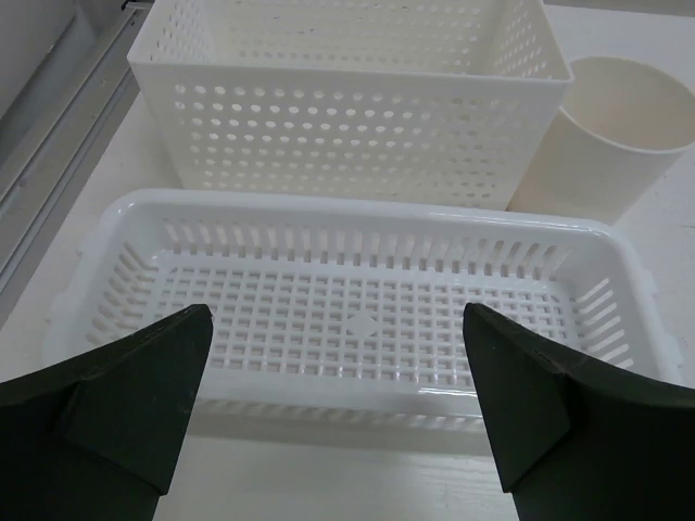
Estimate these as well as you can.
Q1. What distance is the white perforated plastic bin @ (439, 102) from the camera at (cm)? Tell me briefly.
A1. Estimated at 20.4 centimeters.

